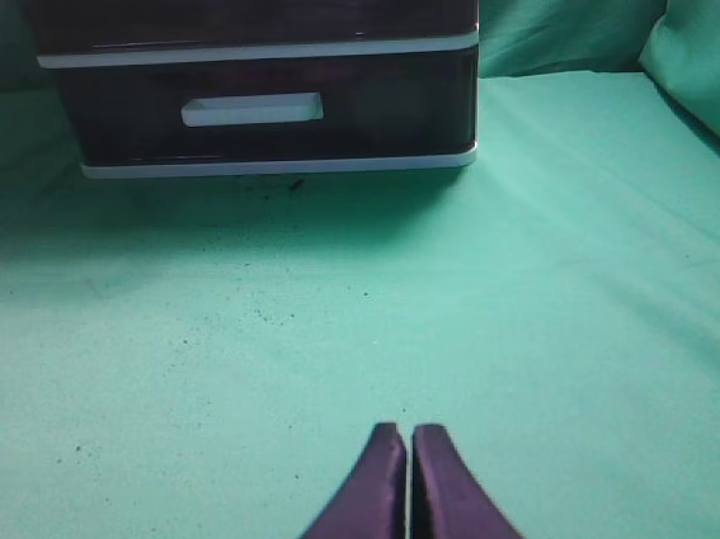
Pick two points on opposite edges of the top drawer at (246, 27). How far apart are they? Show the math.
Real size ≈ 28.9 cm
Endpoints: (32, 27), (475, 27)
Size in the image = 475 − 32 = 443 px
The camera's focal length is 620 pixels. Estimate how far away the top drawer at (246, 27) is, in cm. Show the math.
Depth = focal length × real size / size in the image = 620 × 28.9 / 443 = 40.4 cm
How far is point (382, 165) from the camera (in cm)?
48.2
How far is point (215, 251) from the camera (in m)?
0.398
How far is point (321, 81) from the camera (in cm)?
44.7
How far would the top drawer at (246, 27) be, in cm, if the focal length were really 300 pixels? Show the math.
Depth = focal length × real size / size in the image = 300 × 28.9 / 443 = 19.6 cm
